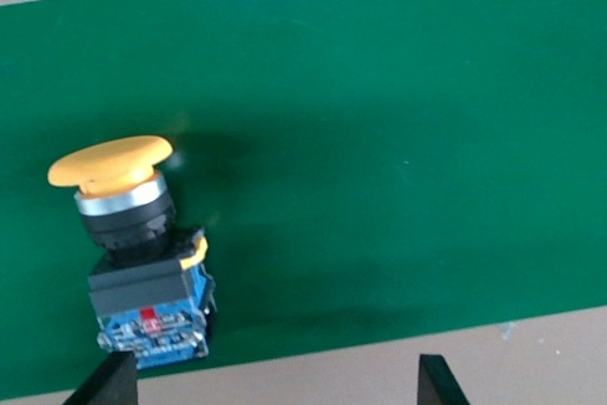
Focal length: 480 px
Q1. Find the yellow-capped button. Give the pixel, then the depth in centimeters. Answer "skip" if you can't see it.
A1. column 137, row 263, 14.6 cm

